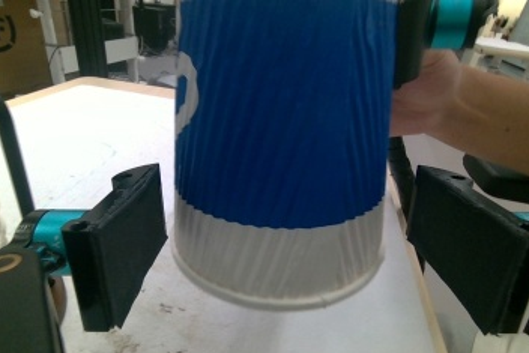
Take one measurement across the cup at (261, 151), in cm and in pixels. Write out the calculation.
Real size ≈ 5.9 cm
Edges: (175, 149), (386, 156)
Apparent size = √((386 - 175)² + (156 - 149)²) = 211 px
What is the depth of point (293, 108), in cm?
7.5
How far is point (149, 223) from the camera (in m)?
0.09
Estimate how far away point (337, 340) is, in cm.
19.3
